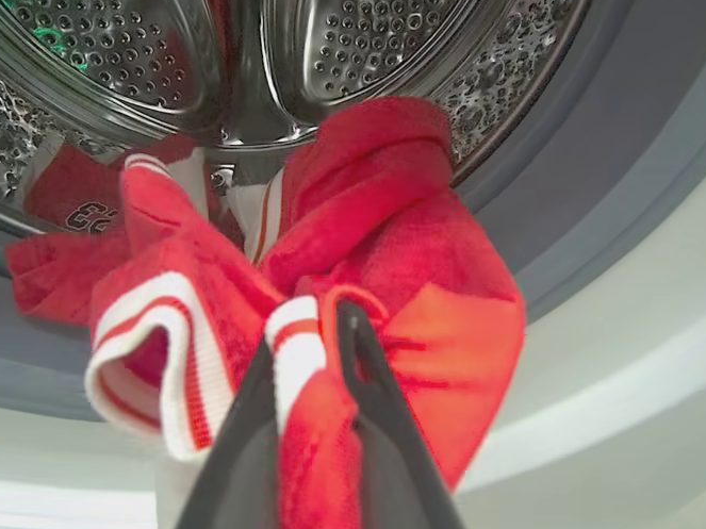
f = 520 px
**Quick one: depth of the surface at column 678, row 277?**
Looks like 0.175 meters.

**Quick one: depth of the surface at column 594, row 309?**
Looks like 0.183 meters.

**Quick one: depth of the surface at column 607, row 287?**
Looks like 0.176 meters.

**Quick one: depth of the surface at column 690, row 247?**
Looks like 0.167 meters.

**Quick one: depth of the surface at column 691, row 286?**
Looks like 0.179 meters.

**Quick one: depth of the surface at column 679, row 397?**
Looks like 0.203 meters.

